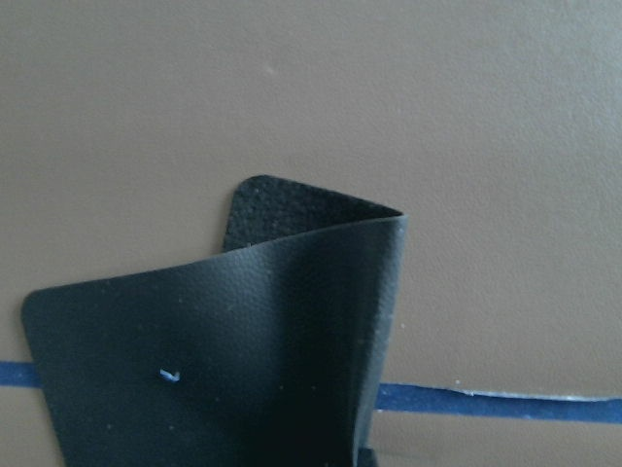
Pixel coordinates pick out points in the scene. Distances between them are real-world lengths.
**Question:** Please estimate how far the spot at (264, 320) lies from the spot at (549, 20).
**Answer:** 12.9 centimetres.

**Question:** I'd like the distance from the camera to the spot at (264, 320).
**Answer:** 15.1 centimetres.

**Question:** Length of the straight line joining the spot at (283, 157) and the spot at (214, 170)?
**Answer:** 2.4 centimetres.

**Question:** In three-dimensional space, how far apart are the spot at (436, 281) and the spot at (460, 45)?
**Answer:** 7.5 centimetres.

